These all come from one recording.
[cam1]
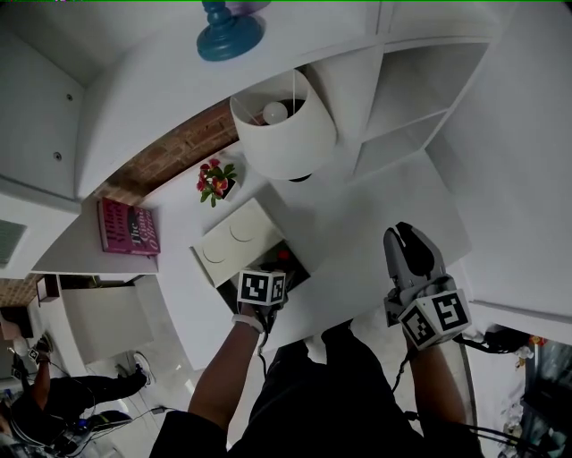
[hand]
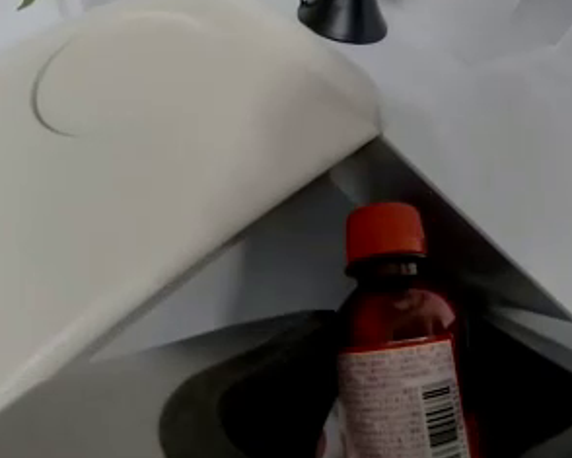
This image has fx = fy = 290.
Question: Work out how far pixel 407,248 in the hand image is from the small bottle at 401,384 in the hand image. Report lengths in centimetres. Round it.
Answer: 4 centimeters

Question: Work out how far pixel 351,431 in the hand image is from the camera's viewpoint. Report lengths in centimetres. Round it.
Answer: 8 centimeters

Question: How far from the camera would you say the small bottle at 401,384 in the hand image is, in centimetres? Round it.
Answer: 8 centimeters

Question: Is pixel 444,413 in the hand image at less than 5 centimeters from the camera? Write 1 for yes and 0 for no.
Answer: 0

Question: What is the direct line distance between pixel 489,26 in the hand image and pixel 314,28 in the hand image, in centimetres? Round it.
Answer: 18 centimeters

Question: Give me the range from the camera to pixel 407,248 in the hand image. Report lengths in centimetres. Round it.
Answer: 9 centimeters

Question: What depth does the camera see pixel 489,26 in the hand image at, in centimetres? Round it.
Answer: 19 centimeters

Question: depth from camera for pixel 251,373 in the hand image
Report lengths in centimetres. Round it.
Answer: 7 centimeters

